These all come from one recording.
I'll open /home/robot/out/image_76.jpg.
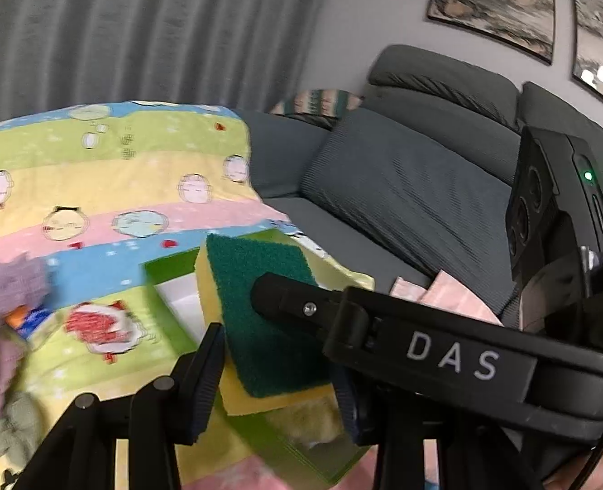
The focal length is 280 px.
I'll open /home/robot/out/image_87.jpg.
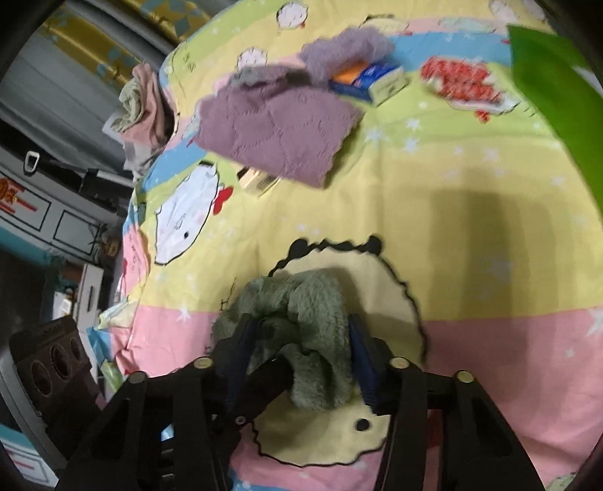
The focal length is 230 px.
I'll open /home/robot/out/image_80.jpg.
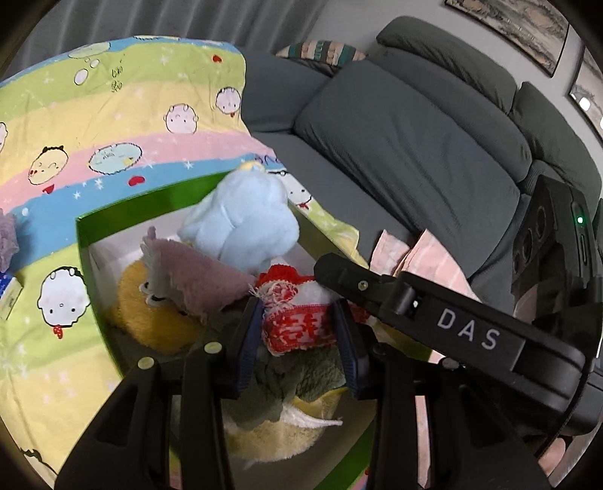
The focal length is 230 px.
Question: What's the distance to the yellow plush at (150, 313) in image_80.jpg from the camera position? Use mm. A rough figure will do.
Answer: 134 millimeters

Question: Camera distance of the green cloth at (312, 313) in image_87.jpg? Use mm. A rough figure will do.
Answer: 116 millimeters

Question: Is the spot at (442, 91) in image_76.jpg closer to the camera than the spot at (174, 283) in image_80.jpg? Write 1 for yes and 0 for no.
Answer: 0

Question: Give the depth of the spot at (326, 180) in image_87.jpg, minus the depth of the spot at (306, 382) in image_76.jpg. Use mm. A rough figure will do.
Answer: 64 millimeters

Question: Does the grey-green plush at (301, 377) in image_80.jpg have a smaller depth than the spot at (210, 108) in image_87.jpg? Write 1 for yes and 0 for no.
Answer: 1

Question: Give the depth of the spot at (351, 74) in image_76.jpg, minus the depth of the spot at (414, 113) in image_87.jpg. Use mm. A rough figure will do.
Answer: 972 millimeters

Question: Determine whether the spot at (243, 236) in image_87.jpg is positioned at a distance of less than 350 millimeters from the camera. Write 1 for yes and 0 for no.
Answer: 1

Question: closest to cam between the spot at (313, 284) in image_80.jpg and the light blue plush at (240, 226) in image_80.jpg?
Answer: the spot at (313, 284) in image_80.jpg

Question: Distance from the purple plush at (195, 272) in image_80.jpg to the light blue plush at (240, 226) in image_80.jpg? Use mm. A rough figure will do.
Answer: 56 millimeters

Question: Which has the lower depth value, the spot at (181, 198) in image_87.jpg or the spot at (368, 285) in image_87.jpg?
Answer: the spot at (368, 285) in image_87.jpg

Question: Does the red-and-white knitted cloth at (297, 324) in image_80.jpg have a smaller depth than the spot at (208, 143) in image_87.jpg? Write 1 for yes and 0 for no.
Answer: 1

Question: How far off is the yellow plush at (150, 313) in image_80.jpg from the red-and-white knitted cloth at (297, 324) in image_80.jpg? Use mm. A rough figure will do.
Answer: 108 millimeters

